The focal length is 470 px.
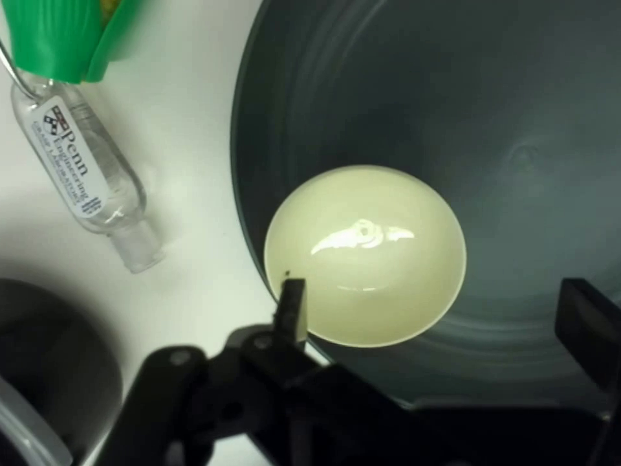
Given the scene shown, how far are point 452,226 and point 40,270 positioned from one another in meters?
0.216

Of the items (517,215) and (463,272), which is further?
(517,215)

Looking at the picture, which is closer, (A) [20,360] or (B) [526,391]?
(A) [20,360]

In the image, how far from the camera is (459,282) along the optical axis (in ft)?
0.614

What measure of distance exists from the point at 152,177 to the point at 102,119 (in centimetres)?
3.4

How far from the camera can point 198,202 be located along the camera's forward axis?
0.239 meters

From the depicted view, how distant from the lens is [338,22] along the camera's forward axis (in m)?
0.197

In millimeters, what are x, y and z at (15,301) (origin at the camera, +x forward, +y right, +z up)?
(233, -139, -33)

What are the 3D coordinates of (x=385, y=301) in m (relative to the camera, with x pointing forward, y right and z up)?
(0.196, 0.031, -0.029)

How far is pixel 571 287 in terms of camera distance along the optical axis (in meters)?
0.146

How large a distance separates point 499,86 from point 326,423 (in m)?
0.172

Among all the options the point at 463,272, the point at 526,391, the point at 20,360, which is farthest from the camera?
the point at 526,391

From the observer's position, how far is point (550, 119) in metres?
0.205

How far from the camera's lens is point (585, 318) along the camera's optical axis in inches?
5.40

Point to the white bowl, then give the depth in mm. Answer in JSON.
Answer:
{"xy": [367, 252], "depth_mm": 193}

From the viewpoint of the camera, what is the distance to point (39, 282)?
10.45 inches

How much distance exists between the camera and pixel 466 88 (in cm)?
20.4

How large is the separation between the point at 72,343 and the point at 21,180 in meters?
0.084
